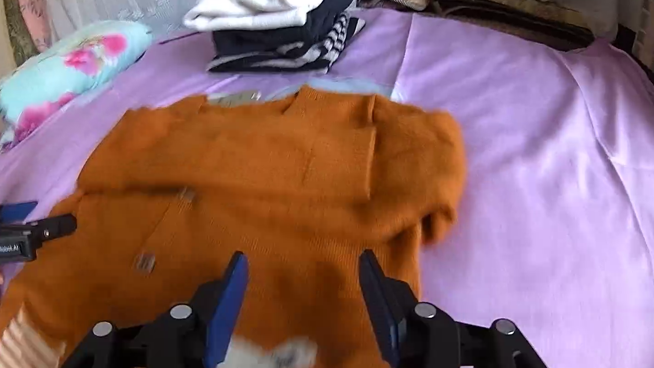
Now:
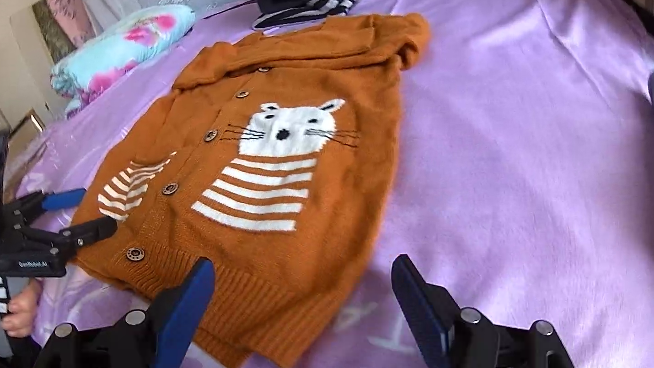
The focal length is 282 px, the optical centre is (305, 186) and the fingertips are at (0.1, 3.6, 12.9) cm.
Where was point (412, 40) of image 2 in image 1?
[446, 199]
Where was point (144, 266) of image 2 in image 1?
out of view
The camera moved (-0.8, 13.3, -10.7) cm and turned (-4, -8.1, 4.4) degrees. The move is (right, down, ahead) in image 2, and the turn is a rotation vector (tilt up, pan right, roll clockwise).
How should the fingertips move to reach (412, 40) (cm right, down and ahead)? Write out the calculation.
In image 1: (446, 199)
Lens distortion: too large to triangulate
Estimated depth: about 23.1 cm
Right of the camera: about 10.3 cm
Down from the camera: about -14.0 cm
Offset = (right, down, depth) - fingertips = (10.3, -14.0, 23.1) - (0.1, 3.6, 12.9) = (10.2, -17.6, 10.2) cm
If I closed now, would that point be between the fingertips? no
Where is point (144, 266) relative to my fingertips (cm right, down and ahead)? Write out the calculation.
In image 1: out of view, so can't triangulate
Estimated depth: about 14.5 cm
Right of the camera: about -9.7 cm
Down from the camera: about 4.8 cm
Offset = (right, down, depth) - fingertips = (-9.7, 4.8, 14.5) - (0.1, 3.6, 12.9) = (-9.8, 1.2, 1.6) cm
If I closed now, would that point be between the fingertips? no
